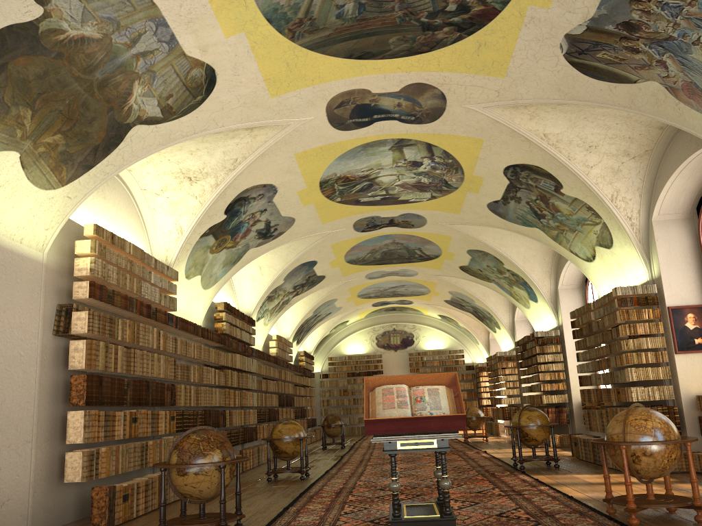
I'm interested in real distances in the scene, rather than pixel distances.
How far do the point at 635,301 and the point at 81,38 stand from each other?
1139 cm

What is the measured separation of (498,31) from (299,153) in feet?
17.8

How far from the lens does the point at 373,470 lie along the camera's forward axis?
1525cm

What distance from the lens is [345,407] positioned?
122 feet

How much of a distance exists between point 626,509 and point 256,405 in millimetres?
14975

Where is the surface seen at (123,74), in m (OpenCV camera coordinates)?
(-3.26, -2.88, 8.73)

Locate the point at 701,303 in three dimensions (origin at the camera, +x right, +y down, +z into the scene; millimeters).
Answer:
(7396, 604, 12819)

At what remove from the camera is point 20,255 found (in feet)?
29.1

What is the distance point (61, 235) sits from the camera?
33.4 ft

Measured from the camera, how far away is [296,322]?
29168 mm

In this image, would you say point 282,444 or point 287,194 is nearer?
point 282,444

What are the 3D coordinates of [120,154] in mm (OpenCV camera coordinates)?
(-3807, -1994, 10032)

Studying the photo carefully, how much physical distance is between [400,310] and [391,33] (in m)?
29.2

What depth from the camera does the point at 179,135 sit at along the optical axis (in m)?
10.8

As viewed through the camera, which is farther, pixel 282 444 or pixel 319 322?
pixel 319 322

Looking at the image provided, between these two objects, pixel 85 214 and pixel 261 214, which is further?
pixel 261 214

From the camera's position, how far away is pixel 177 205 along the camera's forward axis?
534 inches

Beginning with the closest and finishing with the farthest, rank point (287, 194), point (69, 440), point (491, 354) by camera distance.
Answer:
point (69, 440) < point (287, 194) < point (491, 354)

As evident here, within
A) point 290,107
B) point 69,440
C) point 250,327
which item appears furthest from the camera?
point 250,327

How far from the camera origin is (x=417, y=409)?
756 cm

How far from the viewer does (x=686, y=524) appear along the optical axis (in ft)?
23.9

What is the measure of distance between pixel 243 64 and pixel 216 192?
4.09m

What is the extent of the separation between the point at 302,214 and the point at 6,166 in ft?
32.0
